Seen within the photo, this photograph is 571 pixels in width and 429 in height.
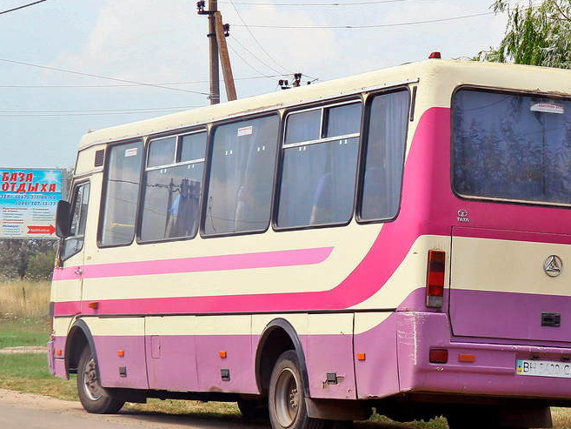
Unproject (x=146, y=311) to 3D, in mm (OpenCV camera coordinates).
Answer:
(-1542, 1072, 14645)

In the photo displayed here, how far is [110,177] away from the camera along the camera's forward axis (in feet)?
52.0

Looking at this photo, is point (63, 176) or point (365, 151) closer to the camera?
point (365, 151)

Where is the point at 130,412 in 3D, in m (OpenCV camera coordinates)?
(-1.92, 2.46, 16.39)

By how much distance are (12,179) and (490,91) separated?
25857 millimetres

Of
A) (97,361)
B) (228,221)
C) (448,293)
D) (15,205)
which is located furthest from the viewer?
(15,205)

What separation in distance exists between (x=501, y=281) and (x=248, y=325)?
3.02 m

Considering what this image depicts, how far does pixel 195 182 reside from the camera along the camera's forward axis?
13.9 metres

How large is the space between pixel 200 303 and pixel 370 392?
3.12 metres

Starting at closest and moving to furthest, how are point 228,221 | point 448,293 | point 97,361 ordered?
point 448,293
point 228,221
point 97,361

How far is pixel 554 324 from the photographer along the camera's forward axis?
1081cm

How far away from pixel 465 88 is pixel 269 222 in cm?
266

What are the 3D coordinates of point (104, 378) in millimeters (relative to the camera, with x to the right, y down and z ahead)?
(-2130, 1938, 15576)

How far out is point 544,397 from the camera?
10805mm

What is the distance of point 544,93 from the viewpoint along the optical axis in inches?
433

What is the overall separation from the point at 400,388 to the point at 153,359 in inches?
182

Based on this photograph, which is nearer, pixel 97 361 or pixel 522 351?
pixel 522 351

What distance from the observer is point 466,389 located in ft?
34.5

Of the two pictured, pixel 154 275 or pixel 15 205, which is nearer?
pixel 154 275

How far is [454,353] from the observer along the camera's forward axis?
1048 cm

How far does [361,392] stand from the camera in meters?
11.1

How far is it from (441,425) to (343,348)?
404 centimetres

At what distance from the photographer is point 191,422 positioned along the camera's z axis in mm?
15190
